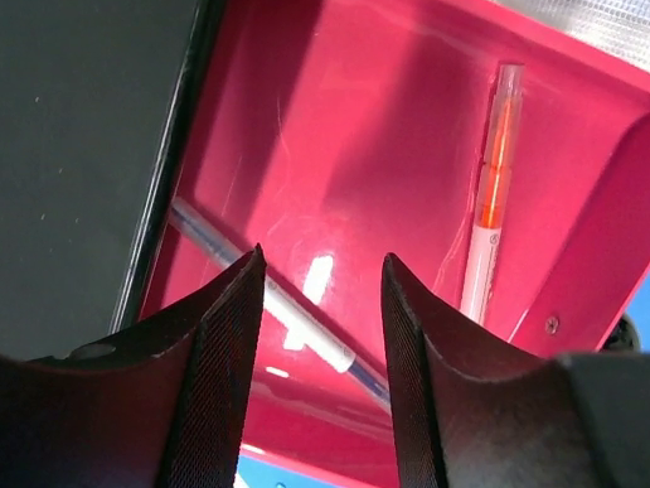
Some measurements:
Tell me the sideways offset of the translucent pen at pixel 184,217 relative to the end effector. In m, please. 0.048 metres left.
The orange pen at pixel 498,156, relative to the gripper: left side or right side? Right.
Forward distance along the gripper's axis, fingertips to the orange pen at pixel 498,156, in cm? 3.8 centimetres.
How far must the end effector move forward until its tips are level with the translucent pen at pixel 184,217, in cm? 2.2 centimetres.
